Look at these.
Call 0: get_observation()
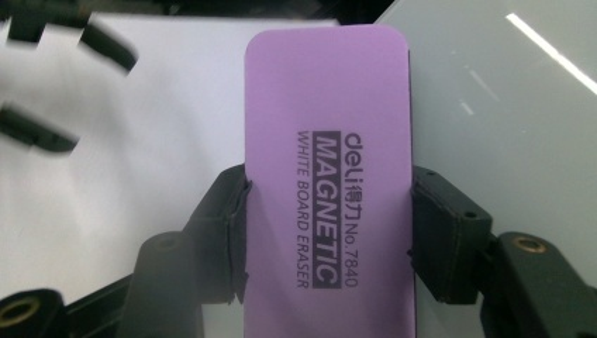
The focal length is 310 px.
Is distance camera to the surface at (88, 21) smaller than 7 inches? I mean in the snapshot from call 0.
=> No
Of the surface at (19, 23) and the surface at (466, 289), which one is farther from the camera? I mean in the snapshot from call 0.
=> The surface at (19, 23), it's more distant.
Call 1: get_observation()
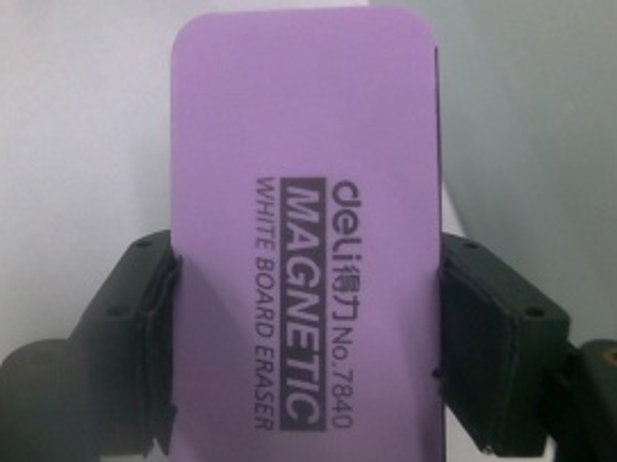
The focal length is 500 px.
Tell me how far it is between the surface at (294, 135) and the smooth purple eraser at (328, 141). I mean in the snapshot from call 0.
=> Looks like 0.4 inches.
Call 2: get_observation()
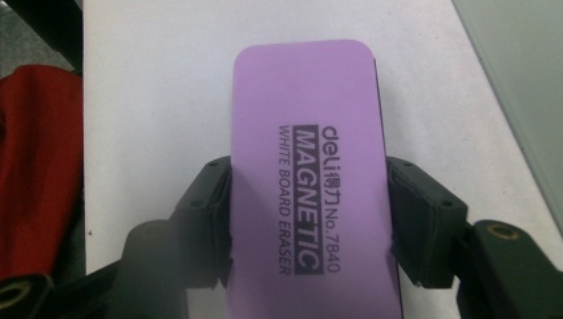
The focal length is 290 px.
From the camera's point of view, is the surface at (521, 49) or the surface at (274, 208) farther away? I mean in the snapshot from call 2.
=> The surface at (521, 49) is deeper.
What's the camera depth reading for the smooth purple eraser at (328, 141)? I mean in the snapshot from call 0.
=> It's roughly 3.4 inches from the lens.
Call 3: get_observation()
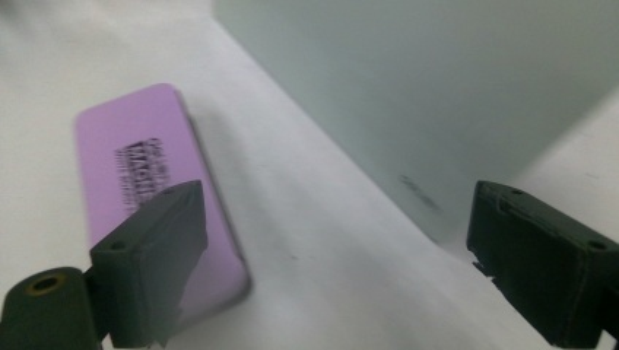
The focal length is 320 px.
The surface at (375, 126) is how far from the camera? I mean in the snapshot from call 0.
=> Roughly 3.3 inches from the viewpoint.
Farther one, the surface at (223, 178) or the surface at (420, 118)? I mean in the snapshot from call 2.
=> I think the surface at (420, 118).
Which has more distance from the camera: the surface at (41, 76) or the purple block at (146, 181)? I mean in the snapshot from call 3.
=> the surface at (41, 76)
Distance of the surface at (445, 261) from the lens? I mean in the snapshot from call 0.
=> 2.8 inches from the camera.
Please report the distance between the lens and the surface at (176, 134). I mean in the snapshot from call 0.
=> The depth is 11.8 inches.
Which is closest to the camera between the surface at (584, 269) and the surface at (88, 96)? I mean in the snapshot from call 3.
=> The surface at (584, 269) is closer to the camera.
